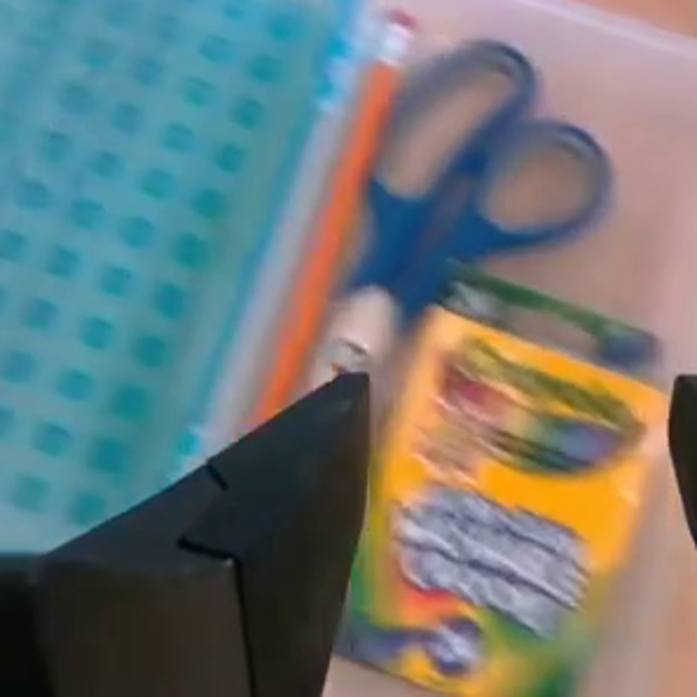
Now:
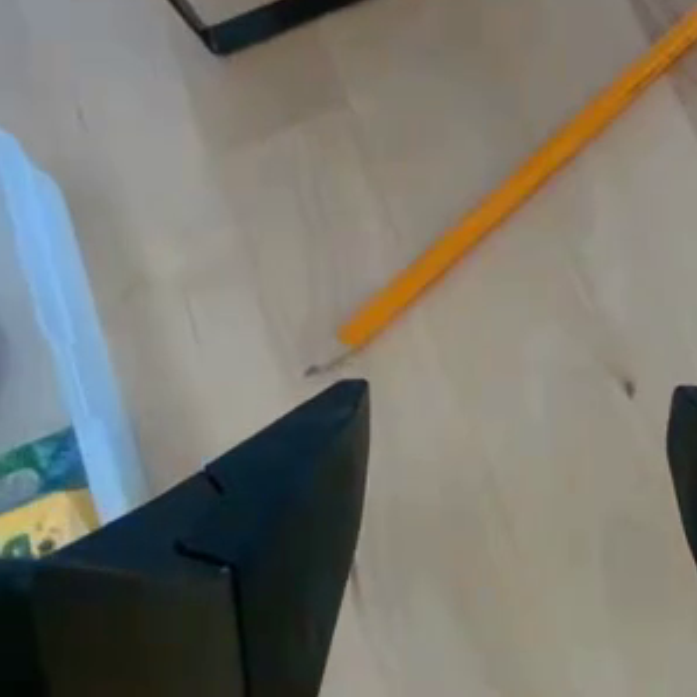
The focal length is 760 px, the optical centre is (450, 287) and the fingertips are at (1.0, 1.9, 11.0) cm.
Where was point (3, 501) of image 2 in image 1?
[564, 343]
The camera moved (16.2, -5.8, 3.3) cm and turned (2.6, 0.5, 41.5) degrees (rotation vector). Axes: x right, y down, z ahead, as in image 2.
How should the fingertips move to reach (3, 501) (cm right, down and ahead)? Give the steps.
Same point in image 1: (564, 343)
Lens distortion: small
With the camera's turn undone = (564, 343) rotated by (-2.6, -0.5, -41.5) degrees = (578, 287)
Disparity in x = 578 - 3 = 575 px
Pixels from centre = 578 - 450 = 128 px
Depth = (focal length * move right - pixels from centre * move ahead) / disparity = (760 * 16.2 - 128 * 3.3) / 575 = (12312 - 422.4) / 575 = 11889.6 / 575 = 20.7 cm
Right of the camera = (x - centre x) * depth / focal length = (3 - 450) * 20.7 / 760 = -12.2 cm
Down from the camera = (y - centre y) * depth / focal length = (501 - 287) * 20.7 / 760 = 5.8 cm
Offset = (right, down, depth) - fingertips = (-12.2, 5.8, 20.7) - (1.0, 1.9, 11.0) = (-13.2, 3.9, 9.7) cm
Between the fingers? no
